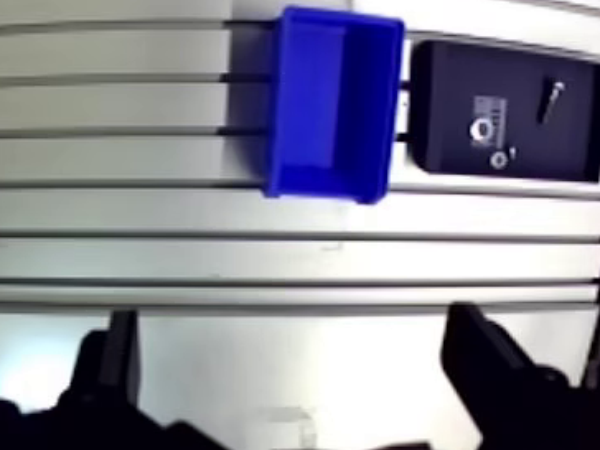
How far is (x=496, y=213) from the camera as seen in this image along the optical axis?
0.65 metres

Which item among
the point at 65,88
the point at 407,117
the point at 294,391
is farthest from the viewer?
the point at 294,391

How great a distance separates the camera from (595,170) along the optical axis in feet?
2.06

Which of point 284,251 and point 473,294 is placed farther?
point 473,294

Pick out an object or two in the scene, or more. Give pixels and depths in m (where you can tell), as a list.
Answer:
- blue bin (332,79): 0.580 m
- flat black tray (584,139): 0.633 m
- bright ring (482,131)
- small dark bolt (551,96): 0.609 m

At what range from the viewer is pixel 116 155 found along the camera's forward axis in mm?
570

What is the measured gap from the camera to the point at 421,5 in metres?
0.58

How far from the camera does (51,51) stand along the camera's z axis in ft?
1.75

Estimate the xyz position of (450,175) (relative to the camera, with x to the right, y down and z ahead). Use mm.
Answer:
(147, -48, 600)

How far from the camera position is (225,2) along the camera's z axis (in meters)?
0.55

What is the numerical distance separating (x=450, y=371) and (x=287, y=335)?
1.544ft

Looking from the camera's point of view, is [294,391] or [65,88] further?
[294,391]

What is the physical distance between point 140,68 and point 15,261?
0.747 feet

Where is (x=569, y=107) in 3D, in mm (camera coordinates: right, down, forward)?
(290, -123, 621)

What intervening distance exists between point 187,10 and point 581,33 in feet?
1.34

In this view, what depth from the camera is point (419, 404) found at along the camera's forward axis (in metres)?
0.69

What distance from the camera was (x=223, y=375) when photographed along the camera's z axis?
25.04 inches

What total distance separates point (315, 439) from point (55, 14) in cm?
51.7
